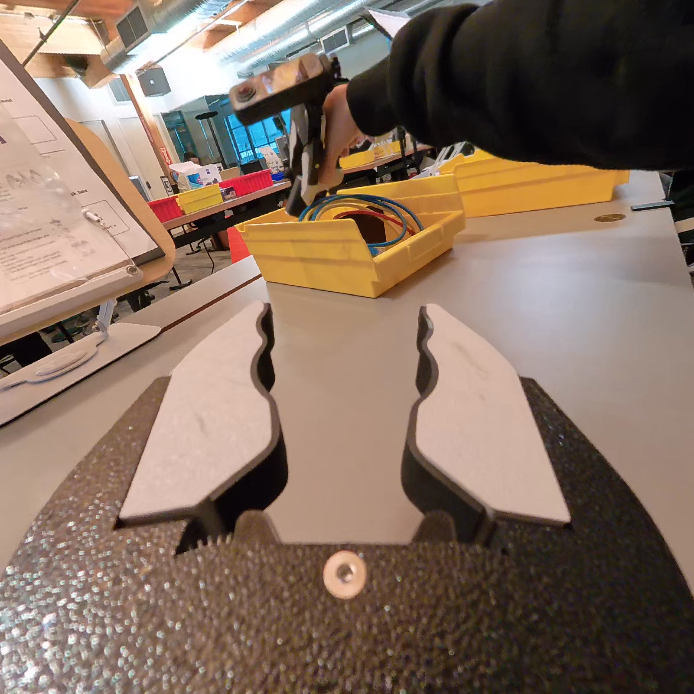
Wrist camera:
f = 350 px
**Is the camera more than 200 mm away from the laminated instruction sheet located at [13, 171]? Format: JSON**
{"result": true}

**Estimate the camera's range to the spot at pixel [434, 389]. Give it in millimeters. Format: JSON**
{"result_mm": 86}

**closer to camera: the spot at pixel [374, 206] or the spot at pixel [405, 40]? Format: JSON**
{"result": "spot at pixel [405, 40]"}

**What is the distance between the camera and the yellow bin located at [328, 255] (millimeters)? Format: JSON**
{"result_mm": 443}

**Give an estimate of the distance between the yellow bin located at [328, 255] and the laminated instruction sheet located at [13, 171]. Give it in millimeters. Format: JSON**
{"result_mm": 364}

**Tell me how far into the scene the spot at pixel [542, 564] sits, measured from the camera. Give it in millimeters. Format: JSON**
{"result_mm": 55}

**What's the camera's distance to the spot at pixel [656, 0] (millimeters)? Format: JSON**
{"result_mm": 206}

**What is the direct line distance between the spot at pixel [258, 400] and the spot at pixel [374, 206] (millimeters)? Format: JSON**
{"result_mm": 545}

